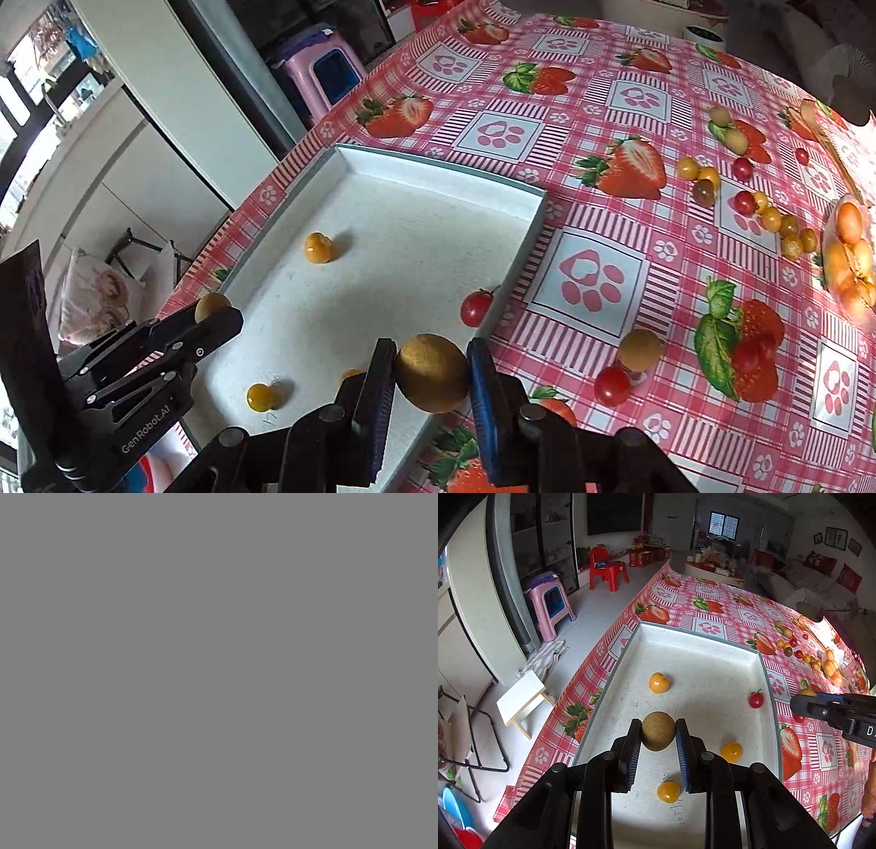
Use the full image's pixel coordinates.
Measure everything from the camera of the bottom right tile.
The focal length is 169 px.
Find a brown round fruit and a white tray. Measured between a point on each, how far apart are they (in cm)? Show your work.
Brown round fruit: pixel (658, 731), depth ≈ 10.6 cm
White tray: pixel (701, 646), depth ≈ 26.9 cm
Difference across the image ≈ 11.3 cm
Depth difference = 26.9 - 10.6 = 16.3 cm
Straight-line distance = sqrt(difference across the image^2 + depth difference^2) = sqrt(11.3^2 + 16.3^2) = 19.8 cm
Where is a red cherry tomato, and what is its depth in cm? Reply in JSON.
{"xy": [755, 700], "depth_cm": 20.6}
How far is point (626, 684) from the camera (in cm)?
22.2
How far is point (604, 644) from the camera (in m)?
0.222
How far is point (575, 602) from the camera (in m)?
1.516
